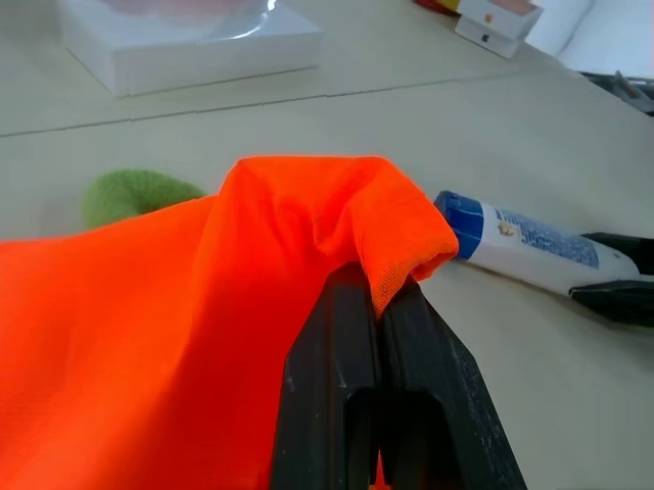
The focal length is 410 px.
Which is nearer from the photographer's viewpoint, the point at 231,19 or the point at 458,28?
the point at 231,19

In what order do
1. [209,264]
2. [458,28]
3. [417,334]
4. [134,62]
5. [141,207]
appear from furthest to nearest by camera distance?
[458,28] > [134,62] > [141,207] > [209,264] > [417,334]

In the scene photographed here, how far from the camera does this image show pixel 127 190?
0.639ft

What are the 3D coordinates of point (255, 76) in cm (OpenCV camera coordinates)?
(-5.8, -14.2, 33.5)

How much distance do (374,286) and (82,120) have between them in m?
0.237

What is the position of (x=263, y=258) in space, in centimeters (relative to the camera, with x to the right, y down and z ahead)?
(-1.7, 0.3, 10.9)

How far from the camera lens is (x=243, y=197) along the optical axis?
0.361 ft

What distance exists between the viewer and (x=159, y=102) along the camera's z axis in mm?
271

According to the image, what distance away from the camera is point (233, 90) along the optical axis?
1.012 feet

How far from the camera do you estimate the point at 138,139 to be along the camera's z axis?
0.238 meters

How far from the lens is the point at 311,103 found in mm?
328

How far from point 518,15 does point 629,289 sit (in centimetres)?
47.2

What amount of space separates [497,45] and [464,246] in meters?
0.475

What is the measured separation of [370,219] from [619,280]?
225 millimetres

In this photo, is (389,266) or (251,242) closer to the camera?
(389,266)

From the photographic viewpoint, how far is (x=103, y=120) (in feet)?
0.791

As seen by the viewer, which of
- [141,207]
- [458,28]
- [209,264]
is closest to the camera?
[209,264]

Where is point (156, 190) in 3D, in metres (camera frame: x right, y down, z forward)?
(-0.084, -0.028, 0.201)

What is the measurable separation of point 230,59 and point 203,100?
0.157 feet

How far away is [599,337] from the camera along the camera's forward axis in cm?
23.6

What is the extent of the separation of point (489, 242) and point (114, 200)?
0.202m

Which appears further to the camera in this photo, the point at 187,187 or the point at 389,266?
the point at 187,187

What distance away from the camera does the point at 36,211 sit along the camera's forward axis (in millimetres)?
179
